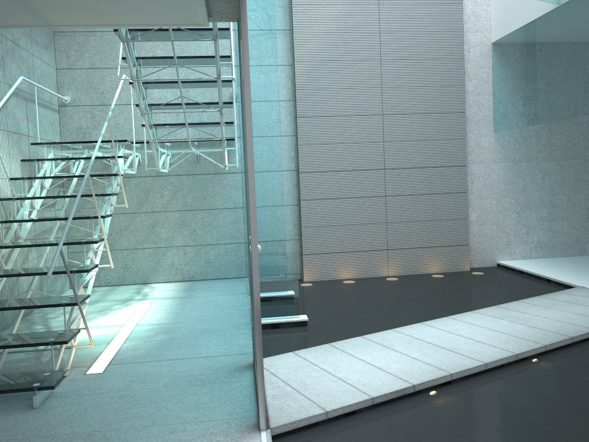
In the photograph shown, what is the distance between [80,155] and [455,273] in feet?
13.9

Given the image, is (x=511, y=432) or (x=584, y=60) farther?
(x=584, y=60)

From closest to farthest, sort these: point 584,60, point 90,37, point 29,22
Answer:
point 29,22 → point 584,60 → point 90,37

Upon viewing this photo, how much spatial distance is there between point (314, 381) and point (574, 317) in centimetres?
217

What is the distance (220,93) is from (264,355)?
203 centimetres

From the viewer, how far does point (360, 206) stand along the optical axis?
5.85 metres

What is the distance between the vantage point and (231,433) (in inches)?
87.8

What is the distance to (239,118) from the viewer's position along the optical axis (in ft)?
16.3

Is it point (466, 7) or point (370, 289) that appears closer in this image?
point (370, 289)

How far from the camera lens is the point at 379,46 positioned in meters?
5.80

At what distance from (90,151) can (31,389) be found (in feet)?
8.89

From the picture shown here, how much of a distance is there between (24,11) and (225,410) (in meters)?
2.22

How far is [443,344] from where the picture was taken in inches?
129

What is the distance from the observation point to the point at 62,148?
16.4ft

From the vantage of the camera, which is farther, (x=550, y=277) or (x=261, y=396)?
(x=550, y=277)

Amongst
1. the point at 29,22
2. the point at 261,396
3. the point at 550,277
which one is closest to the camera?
the point at 261,396

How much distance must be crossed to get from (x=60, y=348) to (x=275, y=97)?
90.6 inches

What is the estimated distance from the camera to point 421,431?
7.53 feet

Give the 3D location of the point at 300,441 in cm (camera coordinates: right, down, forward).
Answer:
(3, 105, 226)

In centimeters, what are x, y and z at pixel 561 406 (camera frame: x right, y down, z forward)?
(130, 99, 248)

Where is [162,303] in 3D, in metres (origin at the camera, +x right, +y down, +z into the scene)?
(-1.24, 0.94, 4.80)

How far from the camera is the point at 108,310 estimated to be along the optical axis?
15.1 feet

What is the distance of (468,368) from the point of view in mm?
2854
